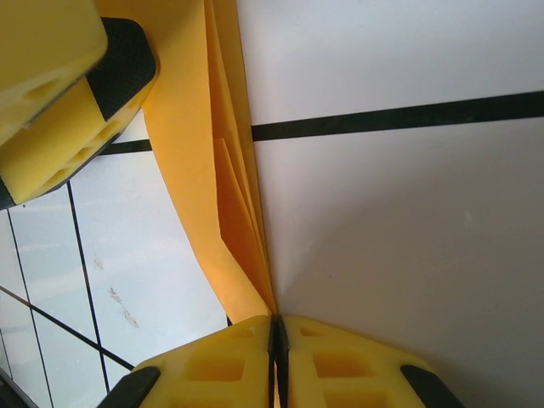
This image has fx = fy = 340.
3D dist the paper at pixel (200, 162) to pixel (78, 365):
17.7 centimetres
distance between pixel (265, 308) and pixel (439, 107):
6.3 centimetres
the paper at pixel (200, 162) range from camera:
9.2 centimetres
